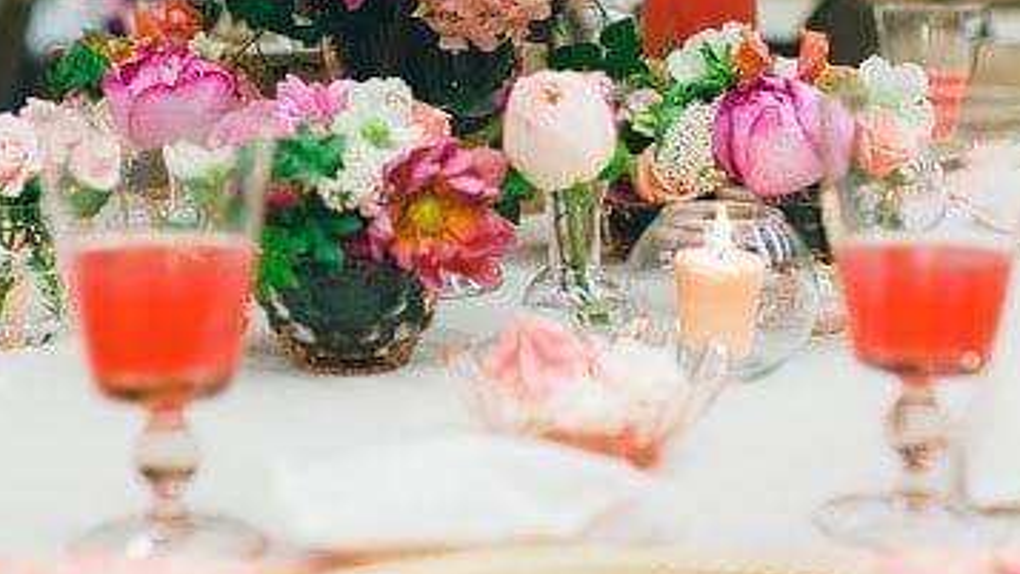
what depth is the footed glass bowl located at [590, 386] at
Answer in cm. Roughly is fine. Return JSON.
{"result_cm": 117}
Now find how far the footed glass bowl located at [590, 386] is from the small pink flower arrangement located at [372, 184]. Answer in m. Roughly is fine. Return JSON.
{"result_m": 0.18}
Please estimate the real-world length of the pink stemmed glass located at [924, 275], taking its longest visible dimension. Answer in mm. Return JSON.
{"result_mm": 188}
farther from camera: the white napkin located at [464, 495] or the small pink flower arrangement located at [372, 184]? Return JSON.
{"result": "small pink flower arrangement"}
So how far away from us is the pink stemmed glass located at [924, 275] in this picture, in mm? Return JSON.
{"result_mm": 1136}
